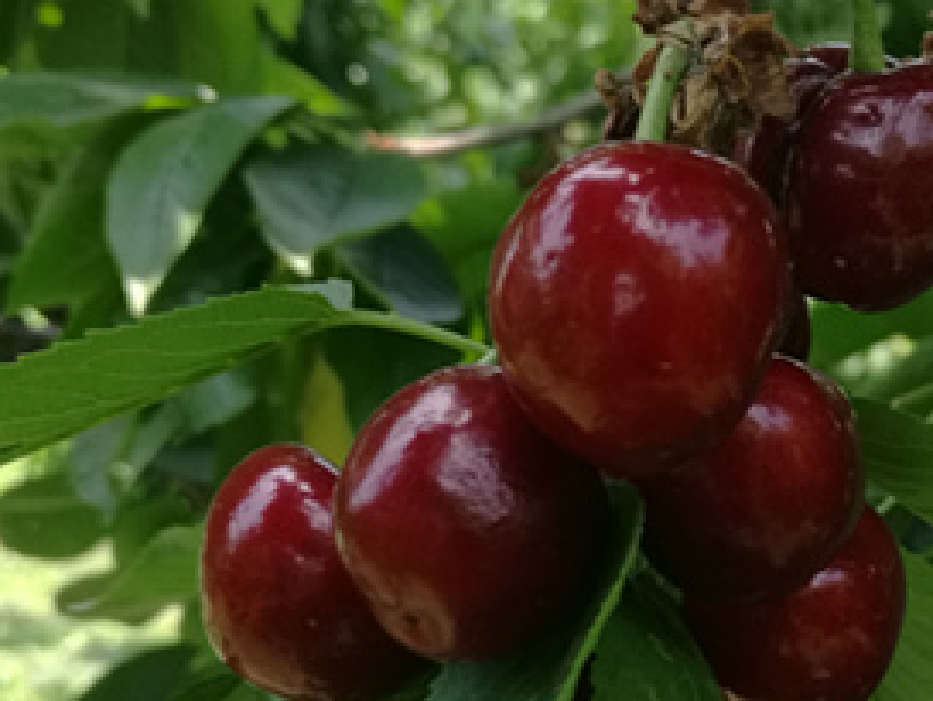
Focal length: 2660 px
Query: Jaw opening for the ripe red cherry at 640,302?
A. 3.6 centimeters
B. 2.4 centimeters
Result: B. 2.4 centimeters
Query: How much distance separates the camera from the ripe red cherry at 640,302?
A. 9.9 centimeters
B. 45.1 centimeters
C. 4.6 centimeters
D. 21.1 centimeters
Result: D. 21.1 centimeters
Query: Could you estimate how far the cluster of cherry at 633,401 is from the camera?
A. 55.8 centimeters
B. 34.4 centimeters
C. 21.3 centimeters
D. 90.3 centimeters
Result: C. 21.3 centimeters
